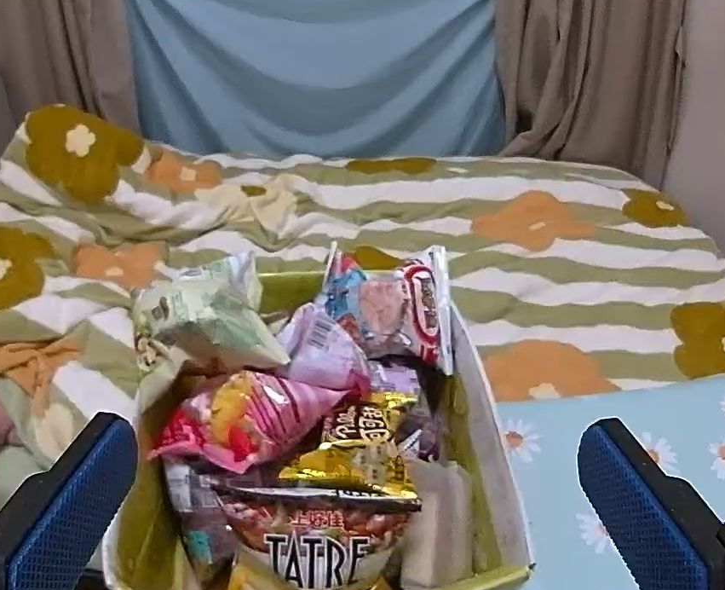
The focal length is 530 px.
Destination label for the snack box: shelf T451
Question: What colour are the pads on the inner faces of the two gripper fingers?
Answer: The pads on the gripper fingers are blue.

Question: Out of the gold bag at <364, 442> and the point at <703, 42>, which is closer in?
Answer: Looks like the gold bag at <364, 442>.

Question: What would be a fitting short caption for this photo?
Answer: Box of packaged snacks by a bed

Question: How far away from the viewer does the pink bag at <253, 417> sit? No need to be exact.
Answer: The depth is 308 millimeters.

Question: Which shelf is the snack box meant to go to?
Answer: Shelf T451

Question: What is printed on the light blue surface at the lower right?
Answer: It is printed with white daisies that have orange centres.

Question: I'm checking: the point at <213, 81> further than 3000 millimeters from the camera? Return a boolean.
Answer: False

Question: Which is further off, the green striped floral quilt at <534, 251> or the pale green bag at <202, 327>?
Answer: The green striped floral quilt is further.

